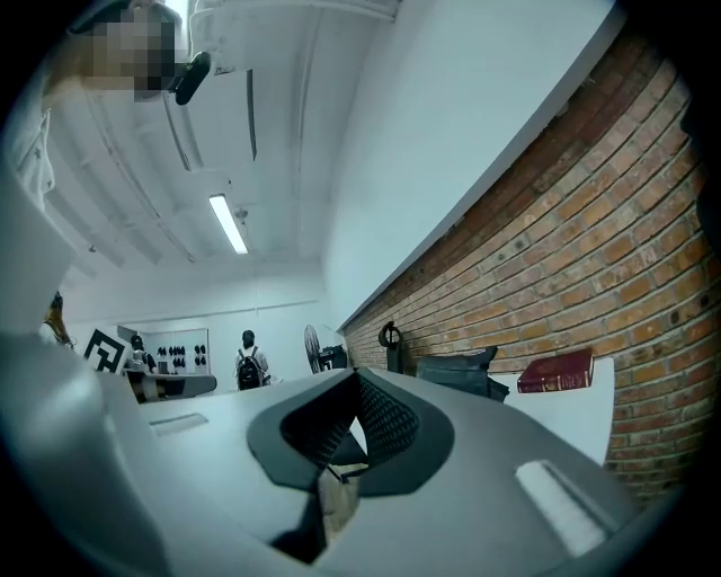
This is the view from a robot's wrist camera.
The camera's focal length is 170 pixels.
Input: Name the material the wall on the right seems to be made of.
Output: Brick.
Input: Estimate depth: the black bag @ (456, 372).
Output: ~0.40 m
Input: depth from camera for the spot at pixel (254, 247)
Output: ~2.80 m
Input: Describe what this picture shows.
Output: A fisheye view of a white-walled workshop-like room shows a pale surface with a dark angular piece in front, a dark red book and a dark bag by the right-hand wall, and people in the background.
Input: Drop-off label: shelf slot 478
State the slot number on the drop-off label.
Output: The drop-off label gives slot number 478.
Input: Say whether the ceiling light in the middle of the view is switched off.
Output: No, it's lit.
